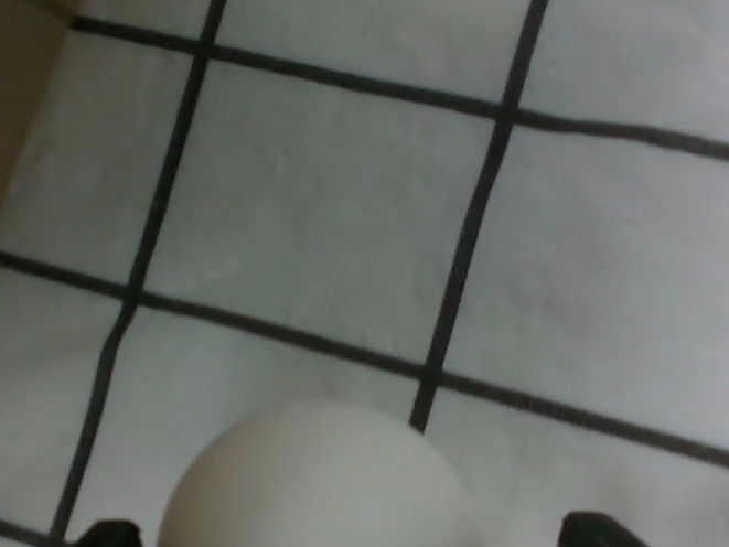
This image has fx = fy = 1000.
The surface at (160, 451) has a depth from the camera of 0.144 meters.
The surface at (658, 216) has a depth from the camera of 0.140 meters.
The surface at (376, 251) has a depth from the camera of 0.145 meters.
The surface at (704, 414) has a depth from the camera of 0.135 meters.
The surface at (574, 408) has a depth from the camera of 0.137 meters.
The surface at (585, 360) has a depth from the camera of 0.138 meters.
